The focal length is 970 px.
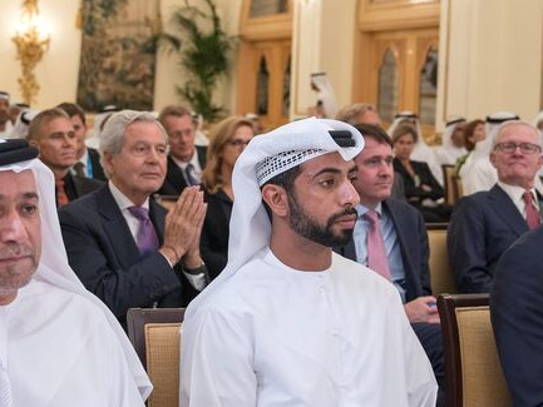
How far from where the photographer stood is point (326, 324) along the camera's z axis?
2510 millimetres

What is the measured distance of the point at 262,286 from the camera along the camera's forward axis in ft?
8.27

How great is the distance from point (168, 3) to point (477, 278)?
41.0 feet

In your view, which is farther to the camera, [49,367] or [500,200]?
[500,200]

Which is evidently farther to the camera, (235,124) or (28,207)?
(235,124)

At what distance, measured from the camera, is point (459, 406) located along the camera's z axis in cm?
290

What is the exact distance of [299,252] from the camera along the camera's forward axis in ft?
8.43

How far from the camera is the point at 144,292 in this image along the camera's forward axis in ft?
11.3

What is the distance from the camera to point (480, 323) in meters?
2.98

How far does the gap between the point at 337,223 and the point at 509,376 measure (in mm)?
682

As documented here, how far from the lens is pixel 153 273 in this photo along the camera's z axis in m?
3.47

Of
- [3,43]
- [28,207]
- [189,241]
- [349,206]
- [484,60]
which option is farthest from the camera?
[3,43]

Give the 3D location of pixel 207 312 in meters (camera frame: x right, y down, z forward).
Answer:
(-0.16, 0.27, 2.44)

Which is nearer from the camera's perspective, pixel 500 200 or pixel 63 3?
pixel 500 200

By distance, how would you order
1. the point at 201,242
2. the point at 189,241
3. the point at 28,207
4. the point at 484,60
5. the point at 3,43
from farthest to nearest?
the point at 3,43, the point at 484,60, the point at 201,242, the point at 189,241, the point at 28,207

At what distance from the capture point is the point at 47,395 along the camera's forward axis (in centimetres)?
203

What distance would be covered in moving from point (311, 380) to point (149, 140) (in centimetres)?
180

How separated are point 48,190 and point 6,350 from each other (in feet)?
1.20

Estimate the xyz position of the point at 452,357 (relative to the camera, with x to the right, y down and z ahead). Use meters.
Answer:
(0.53, 0.45, 2.92)

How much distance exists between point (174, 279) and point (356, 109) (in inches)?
104

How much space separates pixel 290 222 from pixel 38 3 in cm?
1337

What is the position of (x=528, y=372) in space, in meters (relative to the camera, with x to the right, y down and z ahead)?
(0.69, 0.46, 2.70)

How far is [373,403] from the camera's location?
248cm
